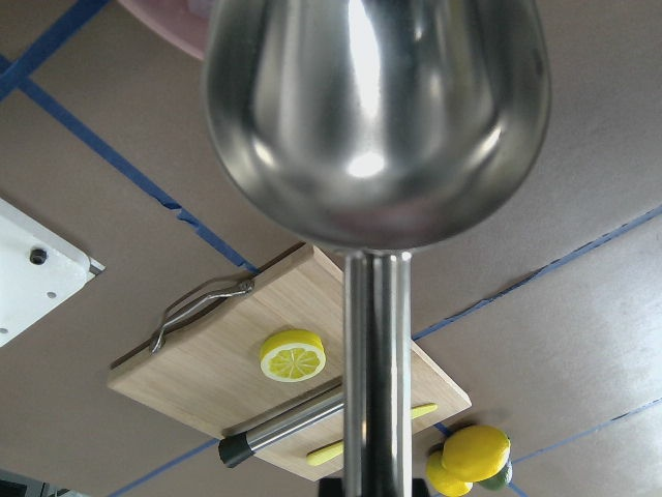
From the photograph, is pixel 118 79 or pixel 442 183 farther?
pixel 118 79

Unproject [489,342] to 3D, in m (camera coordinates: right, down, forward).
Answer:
(0.172, 0.104, 0.521)

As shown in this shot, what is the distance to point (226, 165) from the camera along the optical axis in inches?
4.32

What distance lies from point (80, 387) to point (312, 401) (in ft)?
0.74

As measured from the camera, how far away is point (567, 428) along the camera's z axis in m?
0.69

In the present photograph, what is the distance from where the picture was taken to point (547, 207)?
40.5 centimetres

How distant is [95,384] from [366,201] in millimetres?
459

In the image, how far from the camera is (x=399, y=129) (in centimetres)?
8.9

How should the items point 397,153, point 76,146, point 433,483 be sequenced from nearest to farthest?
point 397,153, point 76,146, point 433,483

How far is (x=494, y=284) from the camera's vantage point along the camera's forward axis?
459 millimetres

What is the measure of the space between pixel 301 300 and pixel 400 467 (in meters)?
0.30

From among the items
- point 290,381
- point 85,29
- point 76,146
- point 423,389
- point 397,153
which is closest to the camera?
point 397,153

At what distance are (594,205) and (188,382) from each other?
0.40 meters

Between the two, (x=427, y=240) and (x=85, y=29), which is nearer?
(x=427, y=240)

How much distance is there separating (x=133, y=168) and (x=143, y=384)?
22.3 centimetres

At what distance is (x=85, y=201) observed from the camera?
33.3cm

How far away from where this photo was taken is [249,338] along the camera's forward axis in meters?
0.43

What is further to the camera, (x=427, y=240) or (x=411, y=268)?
(x=411, y=268)

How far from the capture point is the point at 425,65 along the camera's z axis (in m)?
0.09

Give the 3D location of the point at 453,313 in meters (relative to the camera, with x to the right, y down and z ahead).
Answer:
(0.121, 0.066, 0.478)

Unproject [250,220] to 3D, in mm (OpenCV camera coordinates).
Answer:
(-62, -21, 366)

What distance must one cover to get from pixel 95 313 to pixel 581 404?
61.5cm

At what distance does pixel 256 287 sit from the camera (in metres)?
0.40
